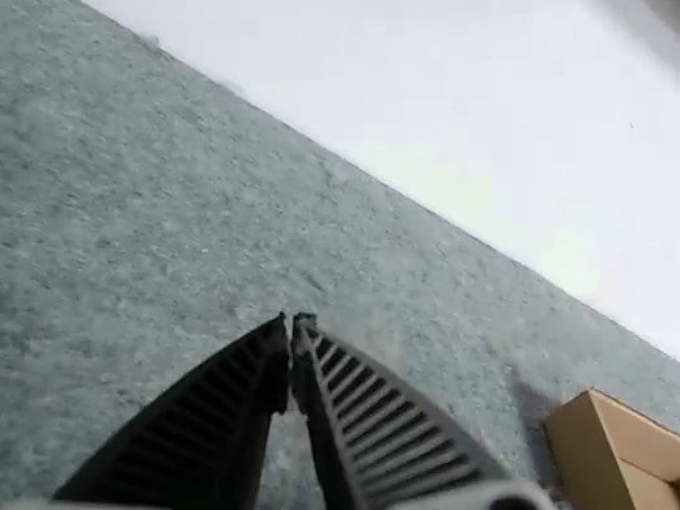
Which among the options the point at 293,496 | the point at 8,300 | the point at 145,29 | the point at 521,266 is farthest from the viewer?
the point at 521,266

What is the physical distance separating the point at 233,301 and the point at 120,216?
6.8 cm

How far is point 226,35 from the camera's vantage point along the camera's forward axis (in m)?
0.413

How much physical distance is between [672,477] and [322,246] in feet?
1.012

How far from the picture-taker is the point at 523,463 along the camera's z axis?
0.354 m

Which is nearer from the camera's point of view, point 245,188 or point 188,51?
point 245,188

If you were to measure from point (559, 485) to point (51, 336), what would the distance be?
11.70 inches

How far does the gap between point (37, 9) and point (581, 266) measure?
19.46 inches

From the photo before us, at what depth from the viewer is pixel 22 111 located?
289mm

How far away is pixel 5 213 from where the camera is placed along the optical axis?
244 millimetres

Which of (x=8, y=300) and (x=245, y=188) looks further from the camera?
(x=245, y=188)

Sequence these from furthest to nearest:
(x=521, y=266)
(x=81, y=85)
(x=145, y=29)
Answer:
1. (x=521, y=266)
2. (x=145, y=29)
3. (x=81, y=85)

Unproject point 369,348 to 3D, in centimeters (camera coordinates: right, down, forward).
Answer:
(1.7, 5.3, 33.4)

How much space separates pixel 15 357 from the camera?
0.207 m

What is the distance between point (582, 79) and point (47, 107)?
36.7cm

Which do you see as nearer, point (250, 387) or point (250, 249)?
point (250, 387)

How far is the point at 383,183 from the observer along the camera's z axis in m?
0.490

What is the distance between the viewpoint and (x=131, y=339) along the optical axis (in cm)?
24.1

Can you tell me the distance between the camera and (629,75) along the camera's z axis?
1.461 ft

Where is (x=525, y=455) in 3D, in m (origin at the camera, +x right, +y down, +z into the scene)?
(0.111, 0.120, 0.360)

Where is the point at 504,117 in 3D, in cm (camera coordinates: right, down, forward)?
(12.8, -10.8, 46.4)

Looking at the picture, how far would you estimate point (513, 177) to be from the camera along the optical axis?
19.72 inches

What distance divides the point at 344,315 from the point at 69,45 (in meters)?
0.230
